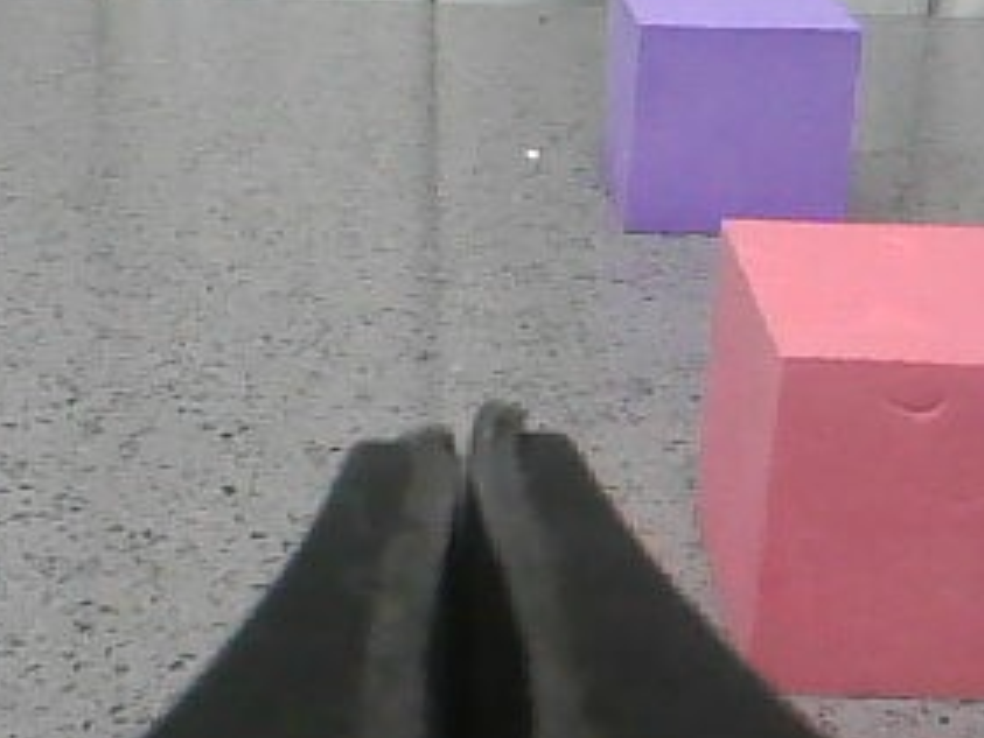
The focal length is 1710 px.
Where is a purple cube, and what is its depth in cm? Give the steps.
Pixel: (730, 75)
Edge pixels: (607, 104), (856, 104)
Apparent size = 856 - 607 = 249 px
Real size ≈ 6.8 cm
Depth = focal length × real size / apparent size = 1710 × 6.8 / 249 = 46.7 cm
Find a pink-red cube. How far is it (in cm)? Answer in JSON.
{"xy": [933, 407], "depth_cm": 26.1}
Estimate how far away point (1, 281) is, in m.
0.427
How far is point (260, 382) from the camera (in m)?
0.379
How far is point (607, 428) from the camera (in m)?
0.363
